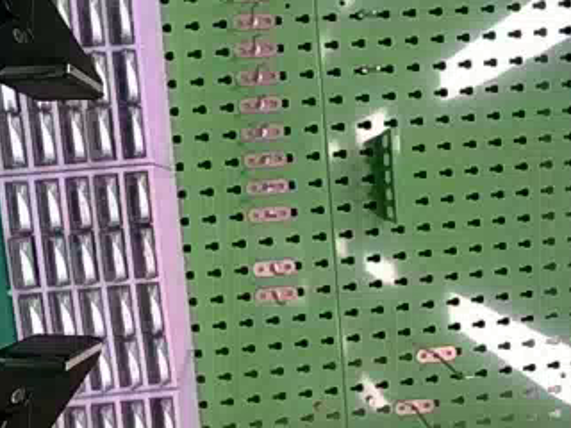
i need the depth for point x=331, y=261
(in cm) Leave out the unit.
72.3
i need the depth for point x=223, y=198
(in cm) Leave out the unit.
70.5
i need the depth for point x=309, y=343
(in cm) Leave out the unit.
72.7
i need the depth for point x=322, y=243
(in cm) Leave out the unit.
72.0
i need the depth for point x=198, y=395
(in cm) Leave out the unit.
71.8
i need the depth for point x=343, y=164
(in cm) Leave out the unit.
71.7
